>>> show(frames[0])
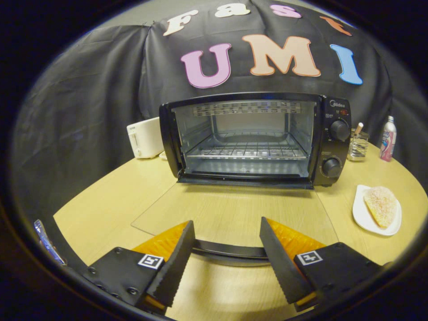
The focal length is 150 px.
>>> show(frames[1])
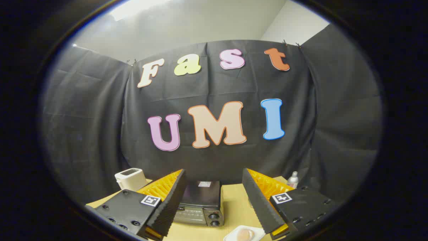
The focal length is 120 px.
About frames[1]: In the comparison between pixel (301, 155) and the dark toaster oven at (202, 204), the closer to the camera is the dark toaster oven at (202, 204).
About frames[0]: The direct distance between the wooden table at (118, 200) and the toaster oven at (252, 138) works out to 425 mm.
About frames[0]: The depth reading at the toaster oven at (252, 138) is 436 mm.
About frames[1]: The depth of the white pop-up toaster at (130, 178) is 482 mm.
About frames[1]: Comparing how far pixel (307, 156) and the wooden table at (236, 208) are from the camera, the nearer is the wooden table at (236, 208).
